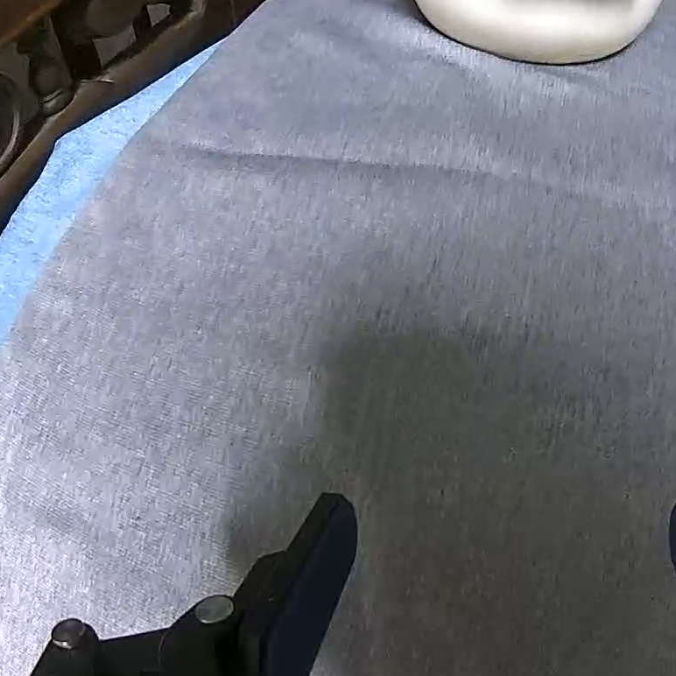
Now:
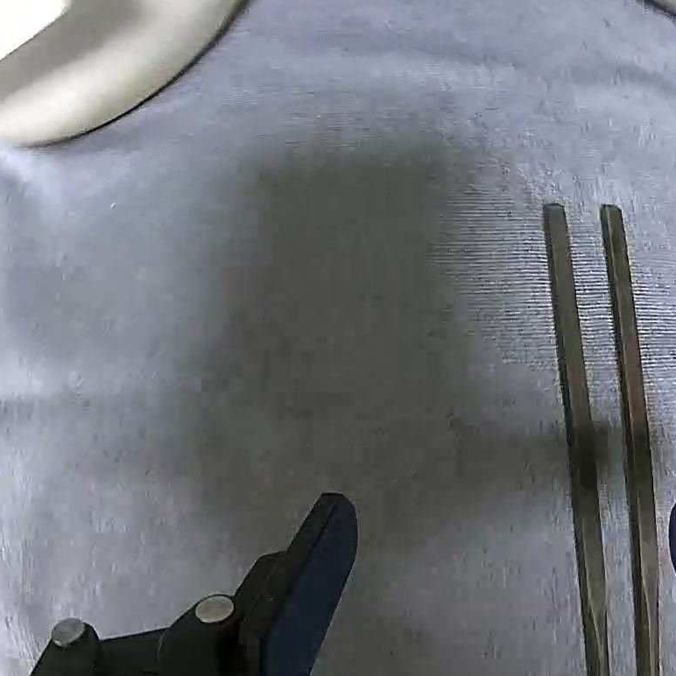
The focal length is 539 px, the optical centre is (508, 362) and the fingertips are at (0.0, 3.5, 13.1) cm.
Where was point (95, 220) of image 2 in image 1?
[544, 106]
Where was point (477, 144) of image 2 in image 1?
out of view
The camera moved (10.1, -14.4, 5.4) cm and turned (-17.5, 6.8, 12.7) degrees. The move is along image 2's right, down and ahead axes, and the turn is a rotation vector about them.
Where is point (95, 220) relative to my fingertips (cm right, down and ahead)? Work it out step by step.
Same point in image 1: (544, 106)
Lens distortion: noticeable, but triangulation still works here
Corrected for the turn = (544, 106) rotated by (17.5, -6.8, -12.7) degrees = (389, -135)
Shift in y = -135 - 220 = -355 px
Pixels from centre = -135 - 362 = -497 px
Depth = (focal length * move down - pixels from centre * move ahead) / shift = (539 * (-14.4) - (-497) * 5.4) / (-355) = (-7761.6 - (-2683.8)) / (-355) = -5077.8 / (-355) = 14.3 cm
Right of the camera ≈ -14.5 cm
Down from the camera ≈ -5.0 cm
Offset = (right, down, depth) - fingertips = (-14.5, -5.0, 14.3) - (0.0, 3.5, 13.1) = (-14.5, -8.5, 1.2) cm
Between the fingers? no
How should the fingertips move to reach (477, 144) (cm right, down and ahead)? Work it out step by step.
Same point in image 1: out of view, so can't triangulate
Estimated depth ≈ 16.6 cm
Right of the camera ≈ -1.0 cm
Down from the camera ≈ -7.1 cm
Offset = (right, down, depth) - fingertips = (-1.0, -7.1, 16.6) - (0.0, 3.5, 13.1) = (-1.0, -10.6, 3.5) cm
Between the fingers? no
